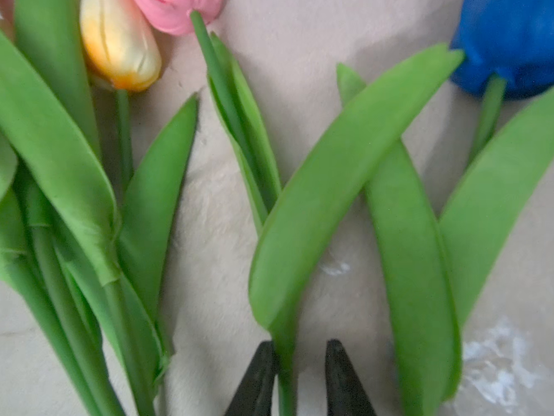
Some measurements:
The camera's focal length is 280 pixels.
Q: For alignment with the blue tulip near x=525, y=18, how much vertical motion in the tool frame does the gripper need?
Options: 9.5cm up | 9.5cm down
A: 9.5cm up
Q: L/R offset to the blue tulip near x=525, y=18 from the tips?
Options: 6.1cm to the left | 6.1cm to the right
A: 6.1cm to the right
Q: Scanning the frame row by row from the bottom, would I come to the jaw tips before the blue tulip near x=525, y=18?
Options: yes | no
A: yes
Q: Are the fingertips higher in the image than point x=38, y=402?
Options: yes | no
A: yes
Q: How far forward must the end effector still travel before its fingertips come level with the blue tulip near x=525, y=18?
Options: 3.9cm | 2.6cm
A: 2.6cm
